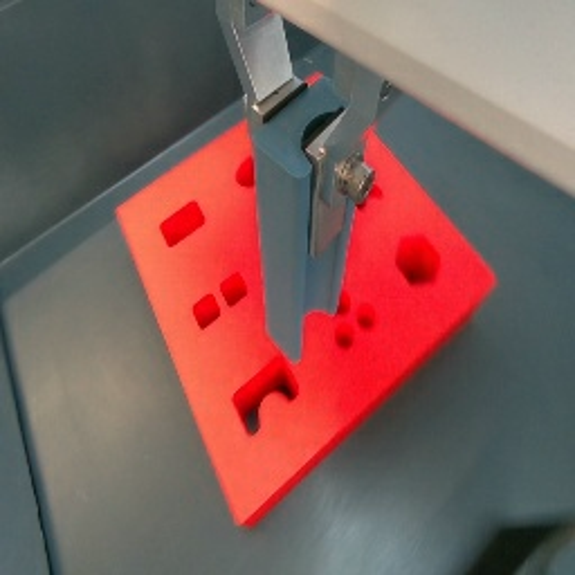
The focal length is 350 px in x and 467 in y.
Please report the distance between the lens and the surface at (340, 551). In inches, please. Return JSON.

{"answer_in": 9.7}

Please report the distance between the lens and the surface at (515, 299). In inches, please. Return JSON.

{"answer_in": 12.1}

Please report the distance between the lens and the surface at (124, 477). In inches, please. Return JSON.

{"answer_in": 10.8}

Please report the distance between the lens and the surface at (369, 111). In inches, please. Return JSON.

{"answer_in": 4.0}

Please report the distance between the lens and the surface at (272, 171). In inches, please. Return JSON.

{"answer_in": 4.9}

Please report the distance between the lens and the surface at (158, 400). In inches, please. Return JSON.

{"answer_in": 11.6}

